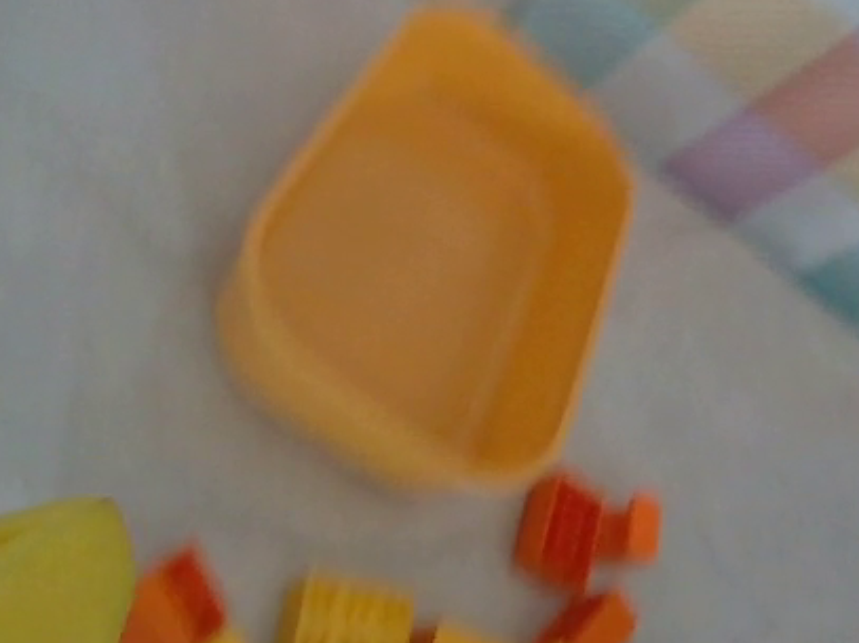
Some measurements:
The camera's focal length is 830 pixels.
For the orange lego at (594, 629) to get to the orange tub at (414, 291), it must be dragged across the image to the left.
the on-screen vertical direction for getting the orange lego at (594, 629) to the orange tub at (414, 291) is up
